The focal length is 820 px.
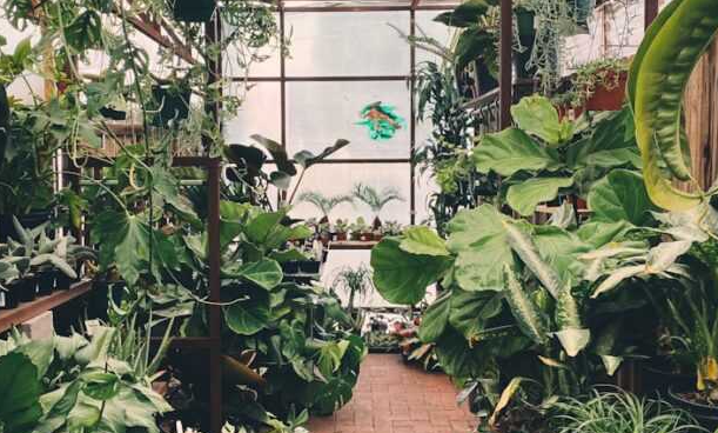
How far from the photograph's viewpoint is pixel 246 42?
4570 millimetres

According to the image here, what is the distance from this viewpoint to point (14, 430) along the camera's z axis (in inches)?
68.2

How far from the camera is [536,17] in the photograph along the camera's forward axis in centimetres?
406

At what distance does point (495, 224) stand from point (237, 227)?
1.36 metres

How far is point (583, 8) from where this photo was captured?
416 centimetres

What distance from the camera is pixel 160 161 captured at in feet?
9.94

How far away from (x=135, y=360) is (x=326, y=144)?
5.56 metres

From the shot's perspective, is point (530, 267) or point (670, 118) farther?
point (530, 267)

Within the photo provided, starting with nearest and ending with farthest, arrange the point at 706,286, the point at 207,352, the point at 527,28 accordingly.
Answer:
the point at 706,286
the point at 207,352
the point at 527,28

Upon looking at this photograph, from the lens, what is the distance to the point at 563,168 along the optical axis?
11.3 feet

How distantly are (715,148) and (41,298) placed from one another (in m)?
2.26

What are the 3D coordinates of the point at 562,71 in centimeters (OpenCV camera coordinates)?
(108, -77, 440)

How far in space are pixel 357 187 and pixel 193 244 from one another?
14.4 feet

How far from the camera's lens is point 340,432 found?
4.97 metres

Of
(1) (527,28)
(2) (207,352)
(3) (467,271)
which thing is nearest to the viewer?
(3) (467,271)

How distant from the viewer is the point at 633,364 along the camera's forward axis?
260 cm

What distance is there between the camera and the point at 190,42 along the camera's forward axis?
4.09m

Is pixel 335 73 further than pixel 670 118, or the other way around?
pixel 335 73

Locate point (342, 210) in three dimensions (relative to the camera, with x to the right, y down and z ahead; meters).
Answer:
(-0.17, -0.06, 8.13)

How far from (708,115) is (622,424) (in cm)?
110

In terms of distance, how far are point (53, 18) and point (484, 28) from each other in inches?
114

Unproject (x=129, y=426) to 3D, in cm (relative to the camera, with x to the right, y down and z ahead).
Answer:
(-65, 59, 228)
